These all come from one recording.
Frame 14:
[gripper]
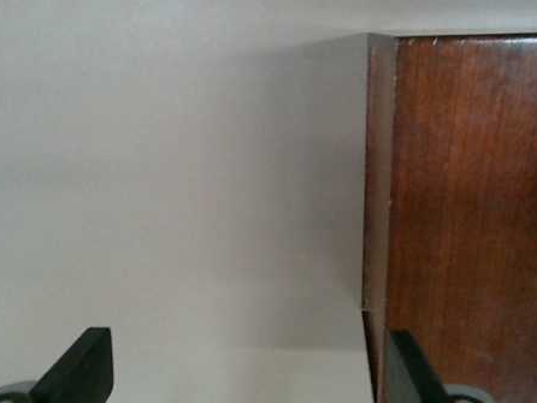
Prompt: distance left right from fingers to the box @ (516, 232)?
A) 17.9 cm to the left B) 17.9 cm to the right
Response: B

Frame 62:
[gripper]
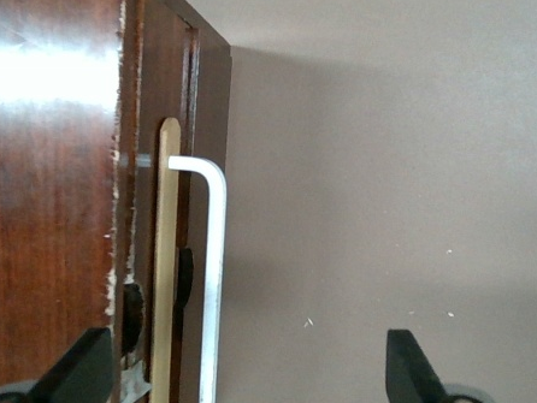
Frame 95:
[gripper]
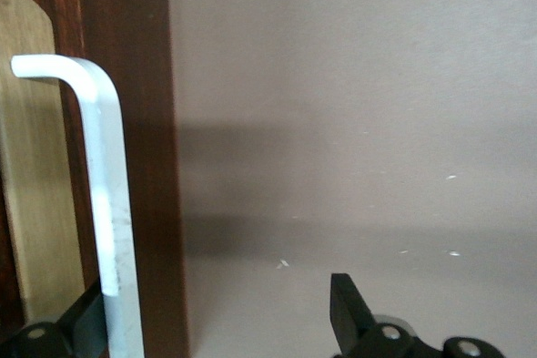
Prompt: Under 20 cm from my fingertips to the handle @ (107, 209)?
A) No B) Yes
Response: B

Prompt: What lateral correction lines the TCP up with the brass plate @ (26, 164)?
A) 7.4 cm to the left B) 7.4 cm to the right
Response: A

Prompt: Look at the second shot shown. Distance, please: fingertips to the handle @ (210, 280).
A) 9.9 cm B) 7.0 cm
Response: A

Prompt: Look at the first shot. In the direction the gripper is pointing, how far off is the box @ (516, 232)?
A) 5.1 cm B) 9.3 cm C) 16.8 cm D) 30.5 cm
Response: C

